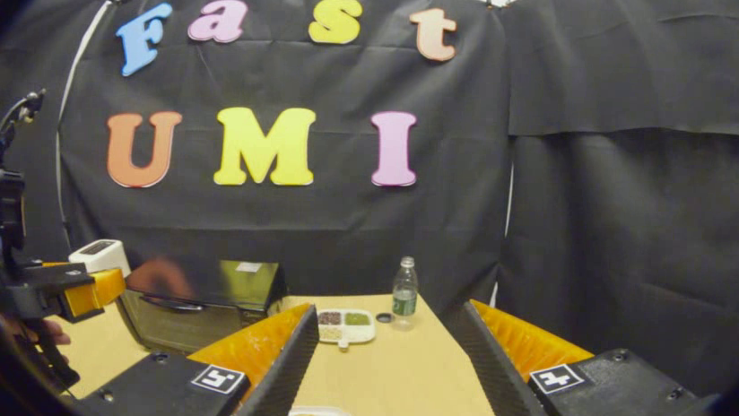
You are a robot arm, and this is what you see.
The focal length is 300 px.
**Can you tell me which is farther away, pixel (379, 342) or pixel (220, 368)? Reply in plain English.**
Checking pixel (379, 342) against pixel (220, 368), the farther from the camera turns out to be pixel (379, 342).

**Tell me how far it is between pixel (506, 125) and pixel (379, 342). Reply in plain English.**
In the real scene, pixel (506, 125) and pixel (379, 342) are separated by 103.7 cm, point to point.

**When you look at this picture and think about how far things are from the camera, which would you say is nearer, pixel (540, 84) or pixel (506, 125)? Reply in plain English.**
Checking pixel (540, 84) against pixel (506, 125), the one with less depth is pixel (540, 84).

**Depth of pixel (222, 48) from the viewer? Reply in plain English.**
In camera coordinates, pixel (222, 48) has a depth of 84.8 cm.

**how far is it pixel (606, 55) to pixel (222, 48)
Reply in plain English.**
The segment joining pixel (606, 55) and pixel (222, 48) has a length of 139.7 cm.

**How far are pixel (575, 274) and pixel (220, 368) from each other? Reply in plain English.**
Pixel (575, 274) and pixel (220, 368) sit about 94.0 cm from each other.

